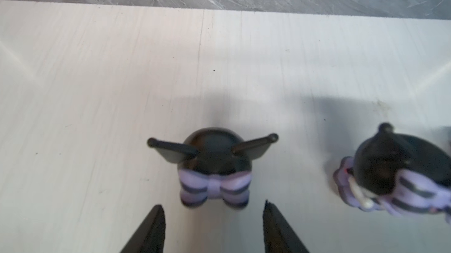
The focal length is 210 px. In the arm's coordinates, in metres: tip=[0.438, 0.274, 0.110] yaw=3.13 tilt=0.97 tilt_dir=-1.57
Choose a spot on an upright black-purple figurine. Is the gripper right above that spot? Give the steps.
Upright black-purple figurine: at (214, 167)
Going straight down, the gripper lands at: (216, 217)
Error right in the picture: about -0.001 m
Error up in the picture: about 0.016 m
Picture right, in the arm's axes = (cos(yaw), sin(yaw)) = (cos(3.13), sin(3.13)) = (-1.000, 0.012)
Picture up, in the arm's axes = (-sin(yaw), cos(yaw)) = (-0.012, -1.000)
Move = error right * picture right + error up * picture up = -0.001 * (-1.000, 0.012) + 0.016 * (-0.012, -1.000) = (0.001, -0.016) m
Goal = tip + move = (0.438, 0.274) + (0.001, -0.016) = (0.439, 0.258) m
Distance to move = sqrt(0.001^2 + (-0.016)^2) = 0.016 m
Lined up (within 0.02 m)? 0.016 < 0.02, so yes
